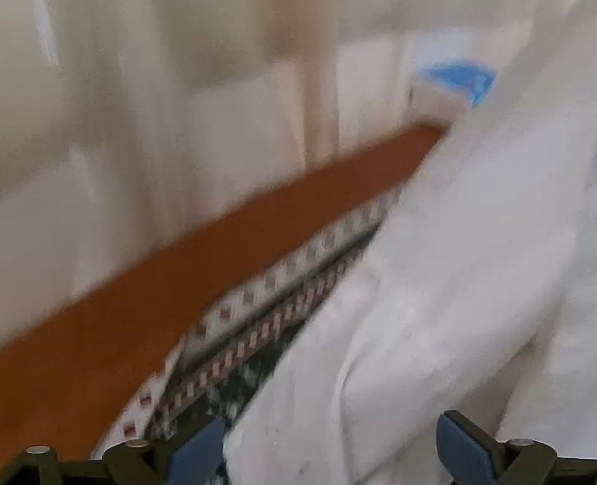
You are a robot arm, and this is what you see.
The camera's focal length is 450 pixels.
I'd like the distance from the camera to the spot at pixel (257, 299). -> 34.2 cm
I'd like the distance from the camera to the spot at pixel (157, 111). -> 30.4 cm
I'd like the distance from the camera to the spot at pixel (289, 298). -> 34.3 cm
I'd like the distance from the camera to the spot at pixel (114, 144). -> 29.3 cm
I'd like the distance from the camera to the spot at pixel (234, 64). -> 32.7 cm
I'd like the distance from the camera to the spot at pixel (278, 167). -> 42.5 cm
